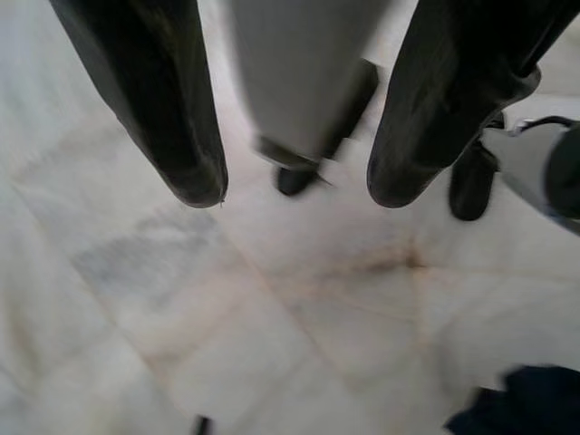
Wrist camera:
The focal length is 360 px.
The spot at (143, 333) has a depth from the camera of 24.4 inches.
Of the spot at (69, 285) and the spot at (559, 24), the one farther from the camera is the spot at (69, 285).
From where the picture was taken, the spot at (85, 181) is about 24.9 inches away.
